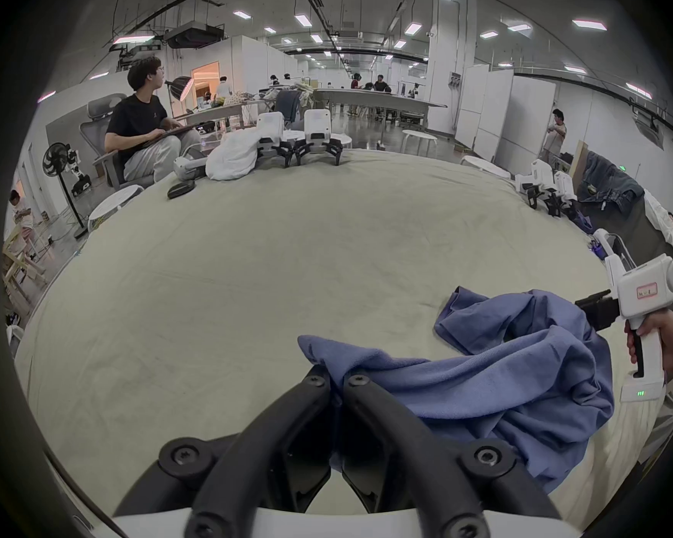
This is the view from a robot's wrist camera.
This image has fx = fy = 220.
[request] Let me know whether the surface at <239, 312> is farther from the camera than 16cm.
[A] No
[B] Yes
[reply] [B] Yes
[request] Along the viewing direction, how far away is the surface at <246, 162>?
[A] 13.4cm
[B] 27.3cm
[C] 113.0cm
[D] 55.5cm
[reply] [D] 55.5cm
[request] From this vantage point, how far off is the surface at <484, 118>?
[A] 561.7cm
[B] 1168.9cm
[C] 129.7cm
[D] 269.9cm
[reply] [D] 269.9cm
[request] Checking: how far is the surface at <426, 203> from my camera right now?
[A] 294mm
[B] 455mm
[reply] [B] 455mm
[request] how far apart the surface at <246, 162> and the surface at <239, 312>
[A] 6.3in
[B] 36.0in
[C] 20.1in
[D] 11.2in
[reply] [C] 20.1in
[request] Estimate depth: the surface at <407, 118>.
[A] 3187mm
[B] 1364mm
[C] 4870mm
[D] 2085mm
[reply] [C] 4870mm
